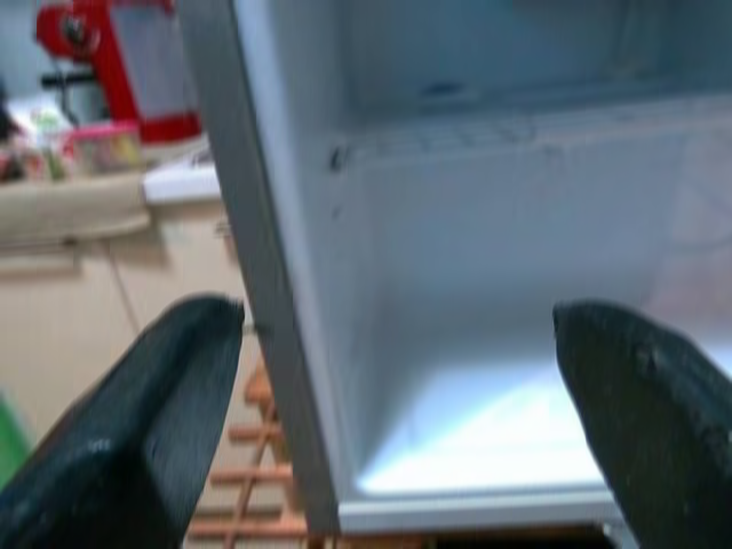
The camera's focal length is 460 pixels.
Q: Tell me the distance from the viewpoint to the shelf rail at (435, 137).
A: 33.8 cm or so.
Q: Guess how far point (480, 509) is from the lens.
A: It's about 29.6 cm away.
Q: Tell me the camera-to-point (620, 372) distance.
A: It's about 7.6 cm away.
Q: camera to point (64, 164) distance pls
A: 73.3 cm or so.
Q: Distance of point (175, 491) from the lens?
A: About 6.8 cm from the camera.
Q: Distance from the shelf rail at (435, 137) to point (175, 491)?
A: Best guess: 30.9 cm.
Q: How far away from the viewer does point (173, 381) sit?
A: Depth: 6.9 cm.
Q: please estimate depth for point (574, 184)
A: Roughly 37.7 cm.
